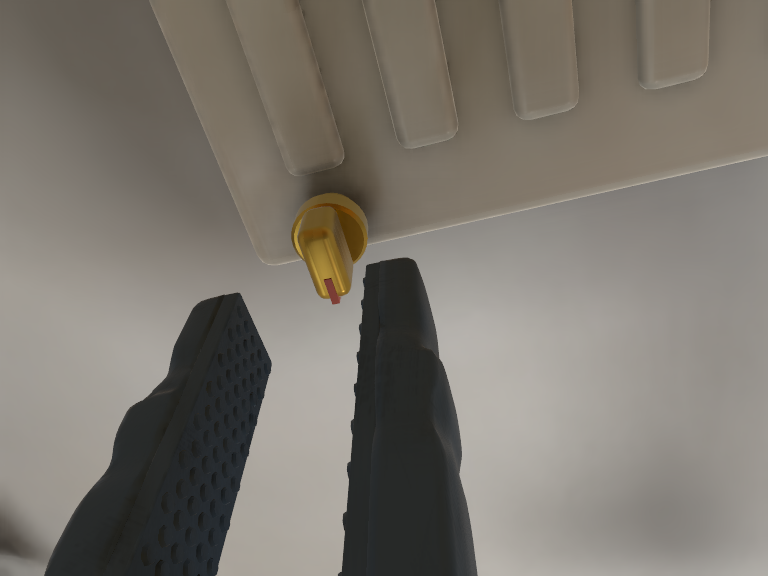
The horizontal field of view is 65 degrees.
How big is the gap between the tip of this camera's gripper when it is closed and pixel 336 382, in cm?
21.2

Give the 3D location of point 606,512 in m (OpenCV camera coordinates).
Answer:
(0.149, 0.150, 0.401)

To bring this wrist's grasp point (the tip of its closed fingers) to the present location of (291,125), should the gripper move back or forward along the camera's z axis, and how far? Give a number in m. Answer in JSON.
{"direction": "forward", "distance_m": 0.030}

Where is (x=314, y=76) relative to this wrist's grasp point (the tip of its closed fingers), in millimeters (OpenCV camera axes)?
(-17, -60, 24)

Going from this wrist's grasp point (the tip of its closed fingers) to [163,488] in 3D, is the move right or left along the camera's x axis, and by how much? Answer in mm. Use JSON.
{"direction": "left", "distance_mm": 31}

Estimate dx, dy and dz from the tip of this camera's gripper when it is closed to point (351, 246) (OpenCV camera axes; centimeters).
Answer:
(-0.7, -1.6, 3.6)

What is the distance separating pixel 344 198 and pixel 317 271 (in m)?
0.026

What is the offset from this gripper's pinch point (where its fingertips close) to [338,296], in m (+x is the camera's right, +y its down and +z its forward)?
(-0.010, -0.001, 0.027)

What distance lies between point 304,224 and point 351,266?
0.020 meters

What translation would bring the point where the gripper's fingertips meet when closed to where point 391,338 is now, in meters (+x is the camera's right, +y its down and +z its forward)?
(0.003, 0.005, -0.031)

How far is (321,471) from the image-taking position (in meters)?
0.381

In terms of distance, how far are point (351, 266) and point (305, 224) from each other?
20mm

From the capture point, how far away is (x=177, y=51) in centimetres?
16.0

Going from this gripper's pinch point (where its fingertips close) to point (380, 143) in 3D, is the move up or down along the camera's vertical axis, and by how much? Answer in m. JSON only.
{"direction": "up", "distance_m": 0.045}

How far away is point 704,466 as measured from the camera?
14.81 inches

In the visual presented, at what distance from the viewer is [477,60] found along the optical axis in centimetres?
16.0

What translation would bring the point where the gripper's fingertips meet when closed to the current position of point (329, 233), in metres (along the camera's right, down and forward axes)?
(-0.012, -0.018, 0.018)

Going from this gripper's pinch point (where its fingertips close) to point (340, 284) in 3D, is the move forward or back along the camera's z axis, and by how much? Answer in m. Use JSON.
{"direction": "forward", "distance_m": 0.025}

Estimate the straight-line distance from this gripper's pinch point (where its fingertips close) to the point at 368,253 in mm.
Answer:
160

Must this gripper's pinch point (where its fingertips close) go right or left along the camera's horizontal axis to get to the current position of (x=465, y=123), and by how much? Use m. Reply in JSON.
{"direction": "right", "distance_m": 0.025}
